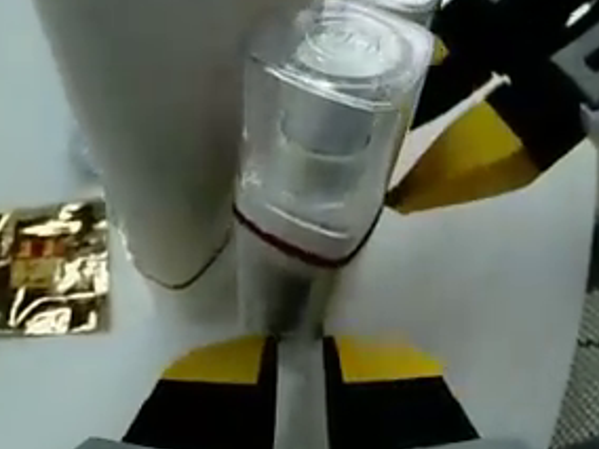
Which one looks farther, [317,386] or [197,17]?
[317,386]

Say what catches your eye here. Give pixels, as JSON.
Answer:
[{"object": "small clear-capped bottle", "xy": [321, 154]}]

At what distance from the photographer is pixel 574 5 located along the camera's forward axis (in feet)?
0.403

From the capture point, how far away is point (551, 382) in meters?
0.157

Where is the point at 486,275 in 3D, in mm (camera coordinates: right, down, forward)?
(82, 25, 185)

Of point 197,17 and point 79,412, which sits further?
point 79,412

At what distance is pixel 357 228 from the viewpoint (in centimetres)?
9.2

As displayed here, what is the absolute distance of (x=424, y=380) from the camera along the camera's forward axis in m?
0.087

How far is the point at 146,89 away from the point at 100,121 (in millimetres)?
11

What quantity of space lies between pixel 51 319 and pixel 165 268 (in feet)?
0.221

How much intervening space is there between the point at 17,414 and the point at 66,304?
0.049 meters

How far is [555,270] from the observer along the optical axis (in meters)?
0.189

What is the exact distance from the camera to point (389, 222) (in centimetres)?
19.7

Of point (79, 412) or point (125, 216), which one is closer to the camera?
point (125, 216)

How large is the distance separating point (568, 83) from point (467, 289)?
0.340ft

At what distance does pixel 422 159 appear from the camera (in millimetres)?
129

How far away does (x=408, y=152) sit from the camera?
224 mm

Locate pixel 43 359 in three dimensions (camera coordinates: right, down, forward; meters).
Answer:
(-0.094, 0.055, 0.143)
